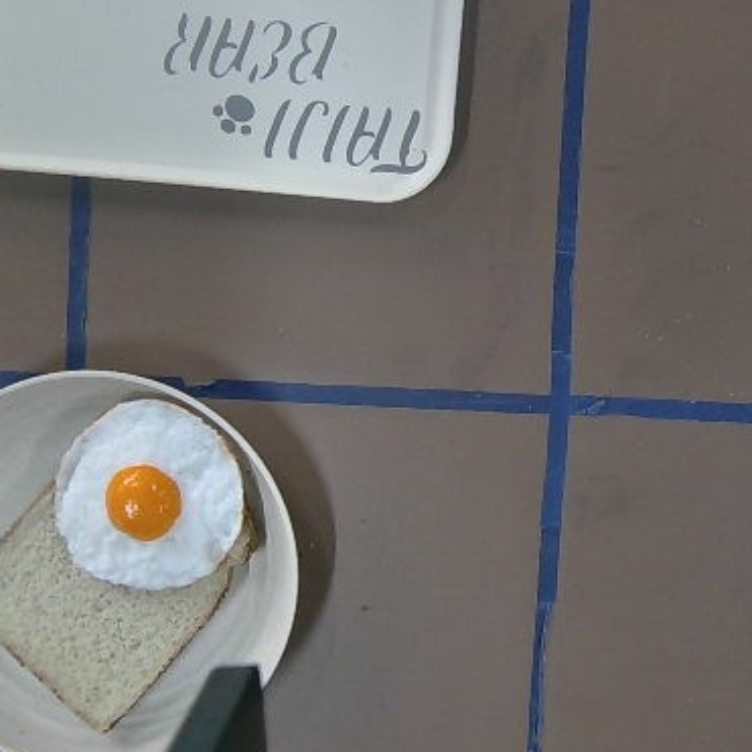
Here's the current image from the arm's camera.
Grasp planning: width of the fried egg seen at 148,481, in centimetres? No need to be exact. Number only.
9
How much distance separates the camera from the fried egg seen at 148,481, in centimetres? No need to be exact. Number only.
44
